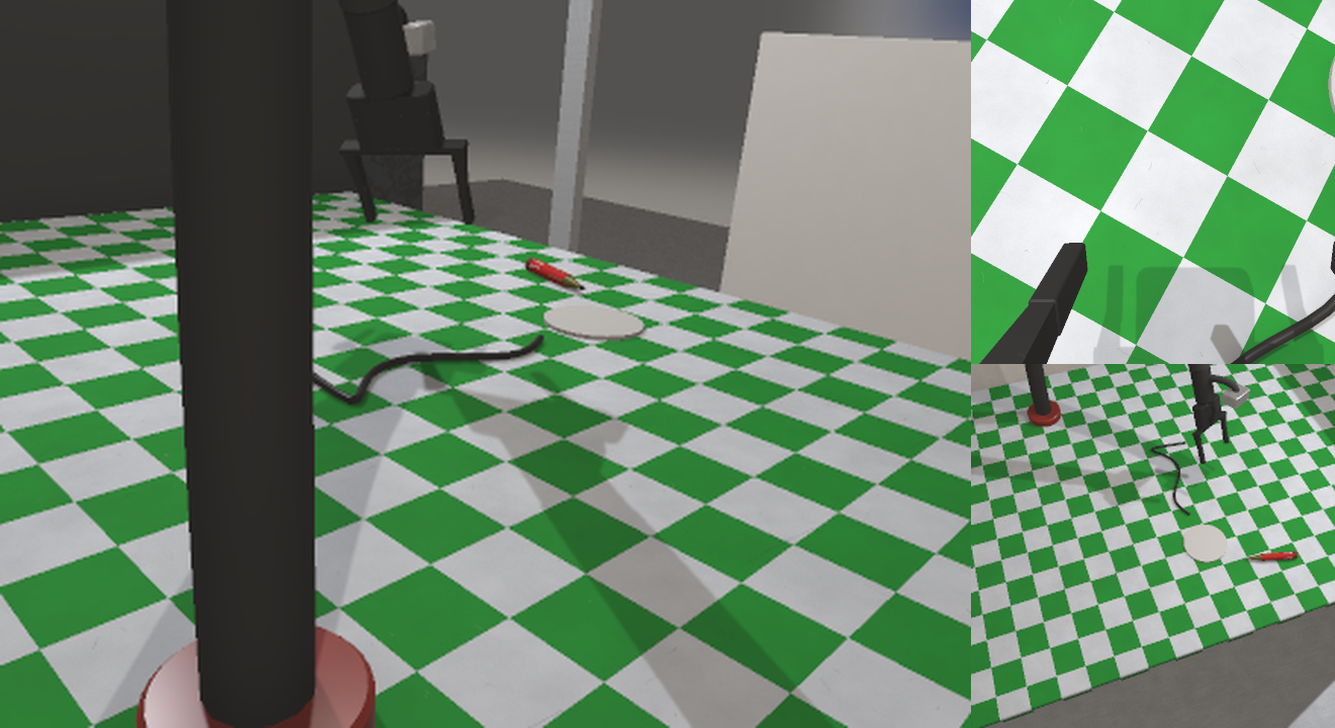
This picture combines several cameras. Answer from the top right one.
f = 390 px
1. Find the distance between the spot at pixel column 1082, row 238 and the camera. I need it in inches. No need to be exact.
I'd say 9 inches.
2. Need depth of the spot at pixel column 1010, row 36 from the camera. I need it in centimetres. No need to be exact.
Its depth is about 25 centimetres.
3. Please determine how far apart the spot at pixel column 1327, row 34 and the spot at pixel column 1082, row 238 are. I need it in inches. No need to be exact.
Roughly 8 inches.
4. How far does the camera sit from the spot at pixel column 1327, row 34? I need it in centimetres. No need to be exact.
Depth: 26 centimetres.
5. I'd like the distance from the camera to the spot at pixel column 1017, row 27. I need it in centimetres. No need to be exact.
About 25 centimetres from the camera.
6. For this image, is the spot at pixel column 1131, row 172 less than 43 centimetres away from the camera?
Yes.
